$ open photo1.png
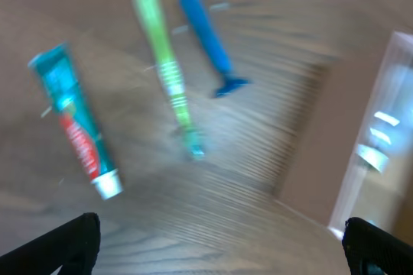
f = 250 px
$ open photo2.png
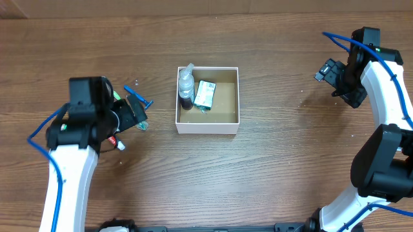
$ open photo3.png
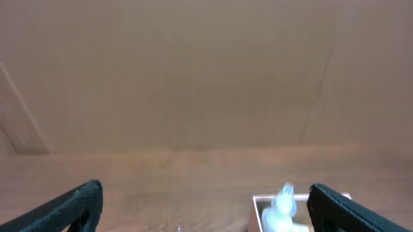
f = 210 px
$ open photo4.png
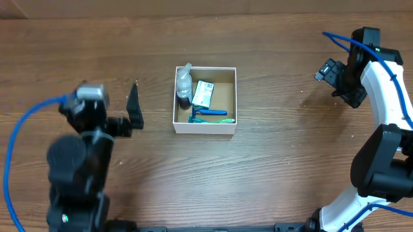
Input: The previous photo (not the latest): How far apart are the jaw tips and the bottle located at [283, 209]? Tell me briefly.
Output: Close to 10.1 inches.
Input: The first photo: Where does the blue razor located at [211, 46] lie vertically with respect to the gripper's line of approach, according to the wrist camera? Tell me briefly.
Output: Offset is 1.7 inches up.
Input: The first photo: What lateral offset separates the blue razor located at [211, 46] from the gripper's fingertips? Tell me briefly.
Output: Roughly 0.6 inches to the left for the blue razor located at [211, 46].
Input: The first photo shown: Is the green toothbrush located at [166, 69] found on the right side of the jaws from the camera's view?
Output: no
